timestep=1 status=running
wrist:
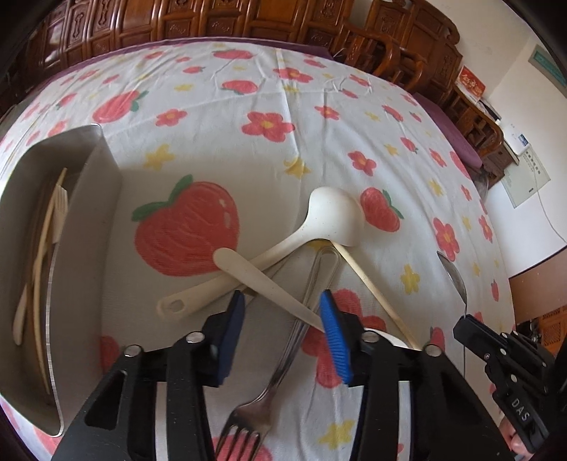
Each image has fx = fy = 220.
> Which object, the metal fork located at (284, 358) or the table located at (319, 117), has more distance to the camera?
The table
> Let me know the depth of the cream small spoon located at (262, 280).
0.131 m
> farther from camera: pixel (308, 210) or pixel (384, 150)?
Pixel (384, 150)
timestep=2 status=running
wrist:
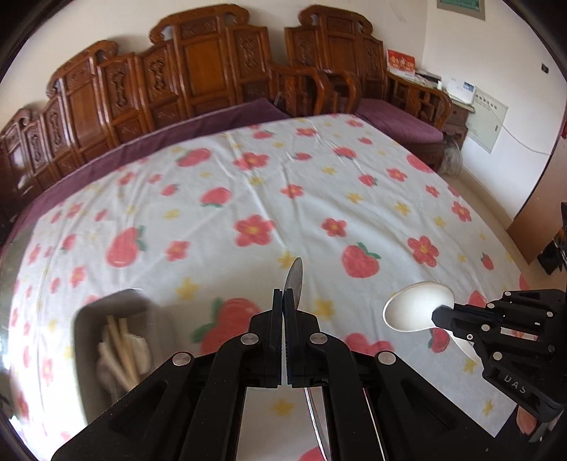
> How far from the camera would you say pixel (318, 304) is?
0.227 m
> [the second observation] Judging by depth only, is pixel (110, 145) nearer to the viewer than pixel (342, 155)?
No
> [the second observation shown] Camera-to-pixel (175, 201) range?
0.336 m
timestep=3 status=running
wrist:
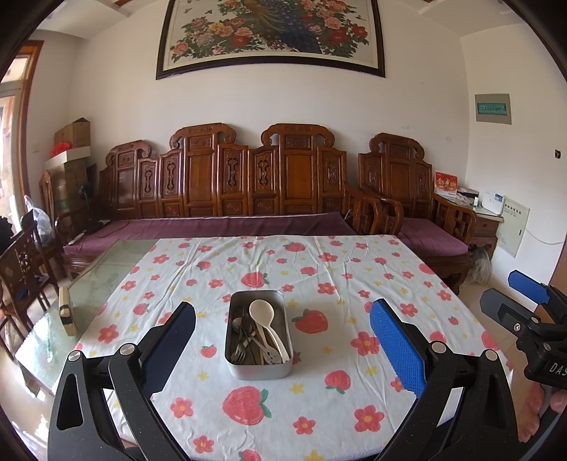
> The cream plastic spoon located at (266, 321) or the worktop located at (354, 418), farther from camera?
The cream plastic spoon
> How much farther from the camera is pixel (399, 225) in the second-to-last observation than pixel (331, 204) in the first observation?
0.143 m
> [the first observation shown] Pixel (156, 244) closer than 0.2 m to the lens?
Yes
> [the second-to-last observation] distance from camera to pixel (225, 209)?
0.319 m
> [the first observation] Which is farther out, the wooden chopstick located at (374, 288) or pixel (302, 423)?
The wooden chopstick located at (374, 288)
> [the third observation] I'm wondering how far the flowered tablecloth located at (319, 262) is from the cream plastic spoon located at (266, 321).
0.336 m
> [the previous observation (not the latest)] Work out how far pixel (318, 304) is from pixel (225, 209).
0.194 m
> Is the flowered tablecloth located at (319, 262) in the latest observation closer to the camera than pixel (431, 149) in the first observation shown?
No
